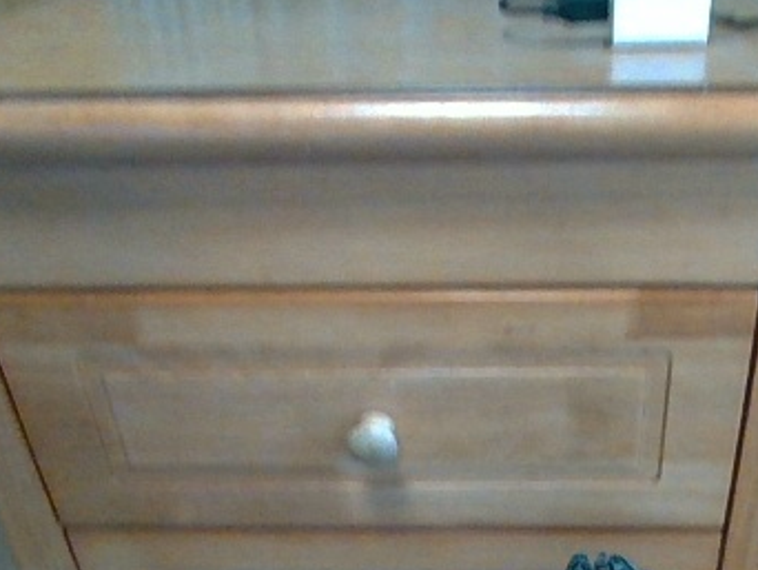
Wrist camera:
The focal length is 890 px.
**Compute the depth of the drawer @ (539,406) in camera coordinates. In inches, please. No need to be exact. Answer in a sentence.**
It's 17 inches away.

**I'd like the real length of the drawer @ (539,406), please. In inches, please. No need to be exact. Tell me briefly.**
Roughly 14 inches at its longest.

